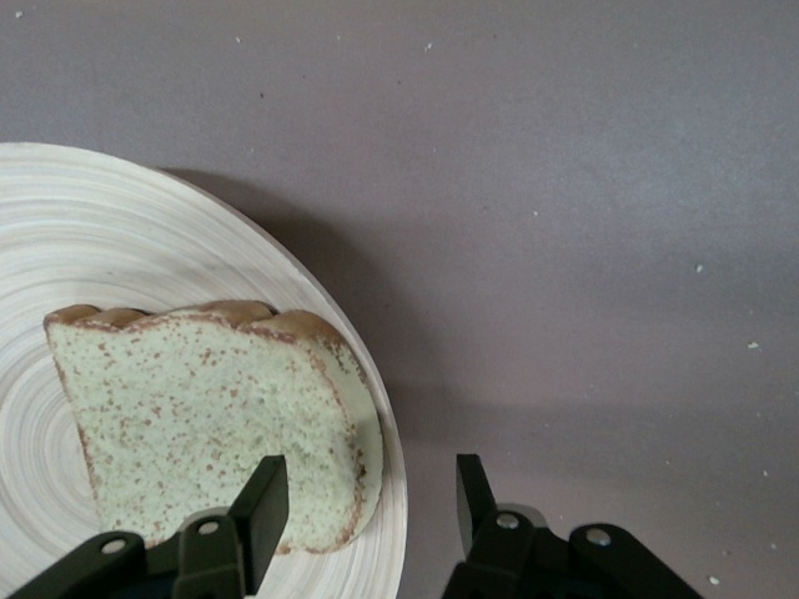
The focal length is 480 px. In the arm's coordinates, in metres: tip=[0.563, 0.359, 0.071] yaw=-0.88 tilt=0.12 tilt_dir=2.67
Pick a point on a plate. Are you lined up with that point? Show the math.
Plate: at (75, 238)
Where the gripper would land: (381, 442)
Error right in the image ≈ -0.132 m
Error up in the image ≈ 0.081 m
Image right, in the arm's axes = (cos(yaw), sin(yaw)) = (cos(-0.88), sin(-0.88)) = (0.637, -0.771)
Image up, in the arm's axes = (-sin(yaw), cos(yaw)) = (0.771, 0.637)
Move = error right · image right + error up · image up = -0.132 · (0.637, -0.771) + 0.081 · (0.771, 0.637) = (-0.022, 0.153) m
Target = tip + move = (0.563, 0.359) + (-0.022, 0.153) = (0.541, 0.512) m
Distance to move = √((-0.022)² + 0.153²) = 0.155 m
Lined up (within 0.02 m)? 0.155 ≥ 0.02, so no
